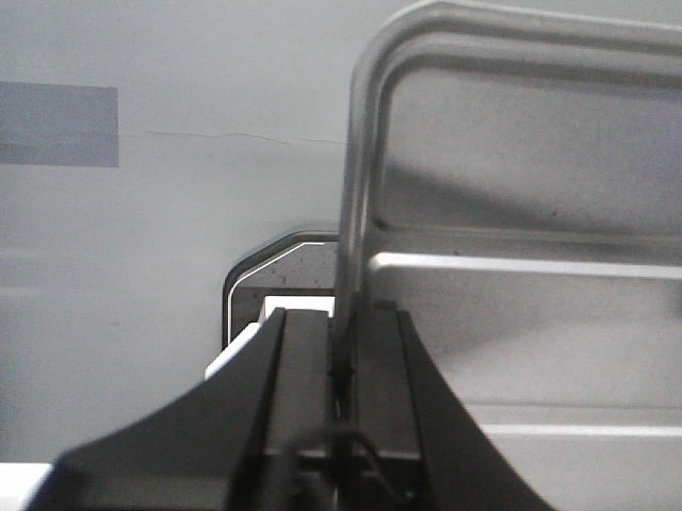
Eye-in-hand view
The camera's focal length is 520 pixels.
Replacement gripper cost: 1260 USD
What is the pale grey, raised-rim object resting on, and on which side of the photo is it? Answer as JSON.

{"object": "pale grey raised-rim object", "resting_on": "grey surface", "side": "right"}

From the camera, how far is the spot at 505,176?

Roughly 158 millimetres.

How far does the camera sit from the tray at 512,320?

Roughly 175 millimetres.

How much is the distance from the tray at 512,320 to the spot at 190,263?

Roughly 859 millimetres.

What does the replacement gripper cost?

1260 USD

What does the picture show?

A dark gripper reaches in from the bottom edge toward the rim of a grey tray-like object on a pale grey surface.

